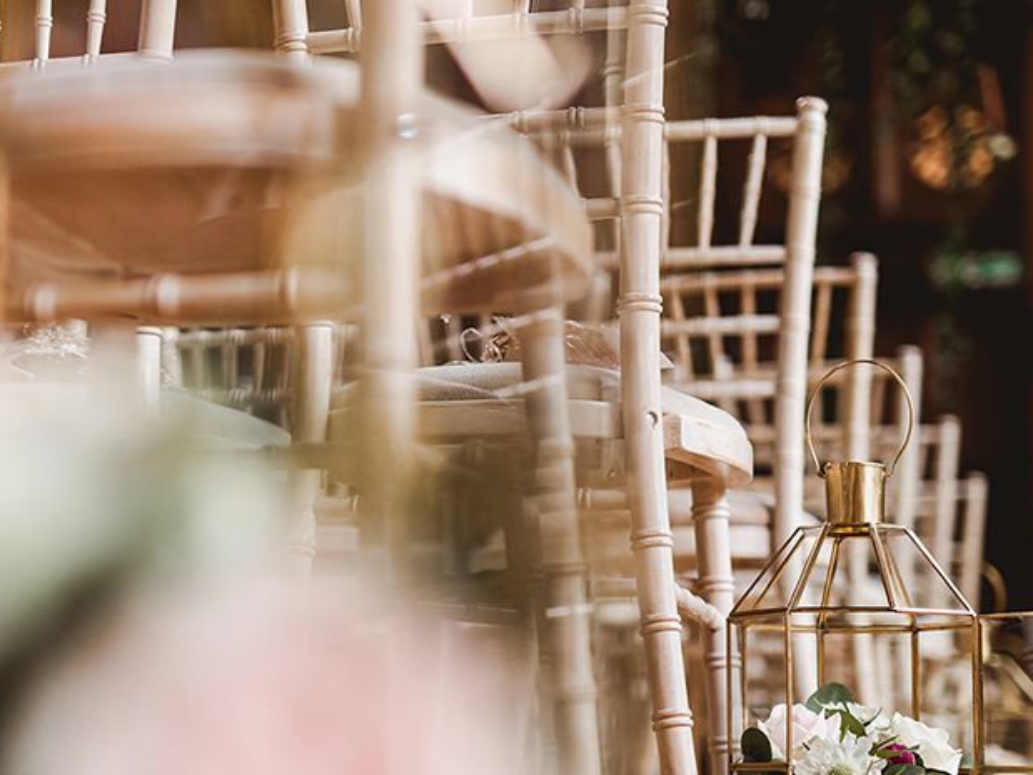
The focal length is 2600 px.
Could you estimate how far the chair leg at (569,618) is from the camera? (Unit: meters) approximately 1.393 meters
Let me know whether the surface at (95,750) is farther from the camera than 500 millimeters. yes
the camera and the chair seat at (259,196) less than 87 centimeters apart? no
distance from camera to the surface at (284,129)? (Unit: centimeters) approximately 155.4 centimeters
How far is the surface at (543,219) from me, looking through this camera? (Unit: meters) approximately 1.634 meters
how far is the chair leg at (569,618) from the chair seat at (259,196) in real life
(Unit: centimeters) approximately 38.7 centimeters
